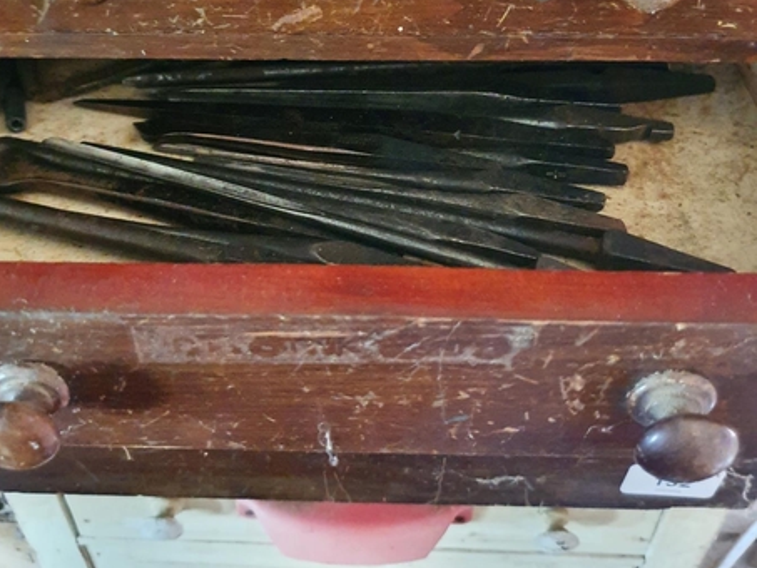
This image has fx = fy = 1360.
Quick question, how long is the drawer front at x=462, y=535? 333 mm
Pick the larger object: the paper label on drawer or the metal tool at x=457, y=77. The metal tool
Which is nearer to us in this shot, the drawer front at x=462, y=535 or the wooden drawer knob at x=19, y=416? The wooden drawer knob
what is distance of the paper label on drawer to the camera 677 mm
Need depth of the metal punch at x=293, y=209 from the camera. 688 mm
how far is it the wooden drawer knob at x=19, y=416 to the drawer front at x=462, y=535 322 mm
